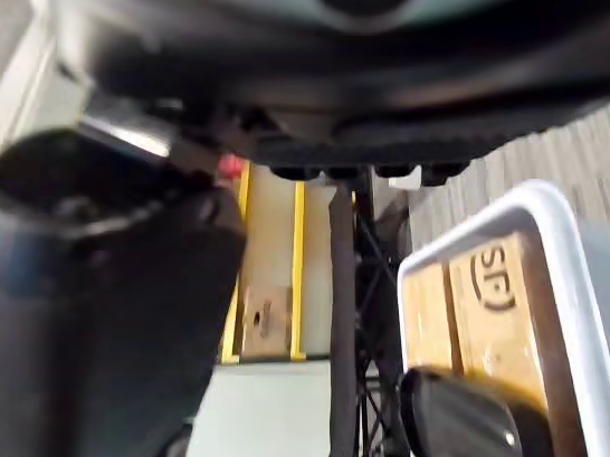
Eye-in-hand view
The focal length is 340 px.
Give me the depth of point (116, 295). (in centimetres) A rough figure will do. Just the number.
5
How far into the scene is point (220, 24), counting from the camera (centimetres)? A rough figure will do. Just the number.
5
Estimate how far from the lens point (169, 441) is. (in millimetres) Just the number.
74
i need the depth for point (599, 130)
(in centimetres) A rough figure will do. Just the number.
75
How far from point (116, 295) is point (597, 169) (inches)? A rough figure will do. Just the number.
40
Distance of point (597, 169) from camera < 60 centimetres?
no
